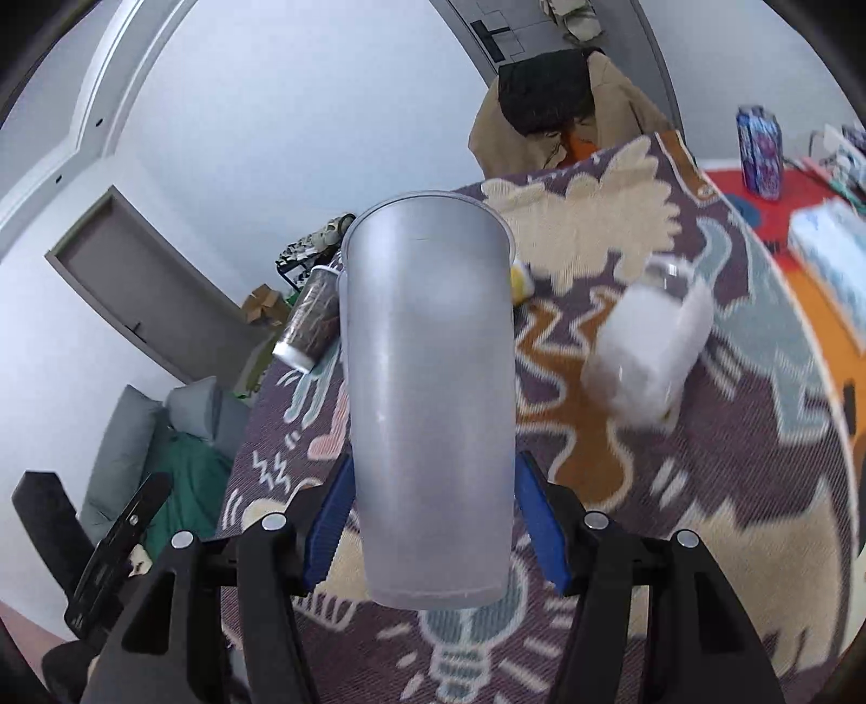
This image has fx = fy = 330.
Please work out how wide the frosted cup seen at column 425, row 289 is. -> 0.06 m.
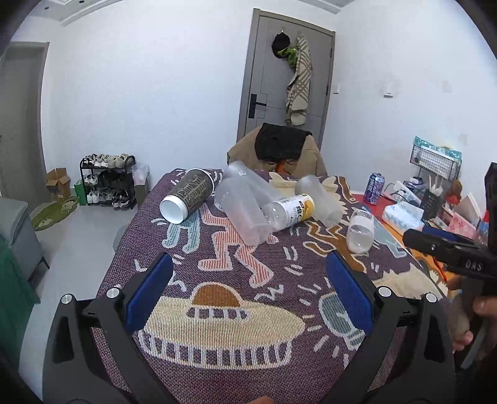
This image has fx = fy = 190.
Please work out how wide the dark paper cup seen at column 194, row 188 is. -> 0.07 m.
